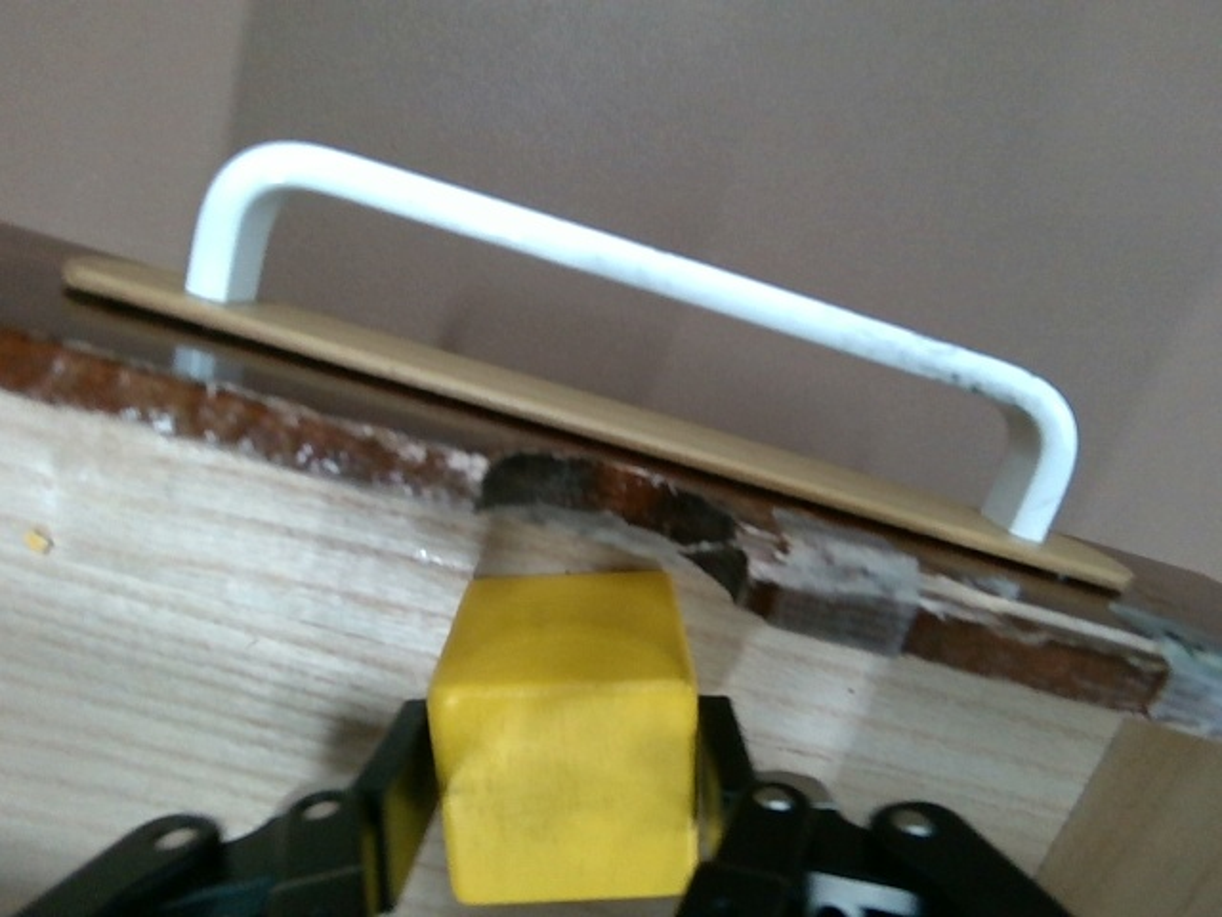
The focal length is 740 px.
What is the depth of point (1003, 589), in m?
0.117
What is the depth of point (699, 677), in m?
0.185
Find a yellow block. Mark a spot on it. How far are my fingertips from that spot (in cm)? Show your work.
Where the fingertips would meet: pixel (566, 730), depth ≈ 16.4 cm
Yellow block: pixel (562, 736), depth ≈ 13.5 cm
Ahead = object depth - fingertip depth = 13.5 - 16.4 = -2.9 cm
Right of the fingertips ≈ 0.1 cm
Down from the fingertips ≈ -1.0 cm
Total distance = sqrt(ahead^2 + right^2 + down^2) = sqrt((-2.9)^2 + 0.1^2 + (-1.0)^2) = 3.1 cm
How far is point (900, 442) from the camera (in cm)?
29.4
